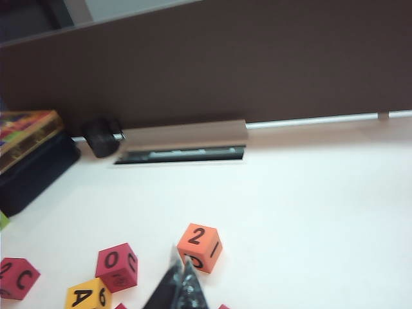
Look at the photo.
Can you tell me the distance from the gripper's fingers to the orange cube at [200, 246]? Tell me briefly.
The distance from the fingertips to the orange cube at [200, 246] is 37.4 cm.
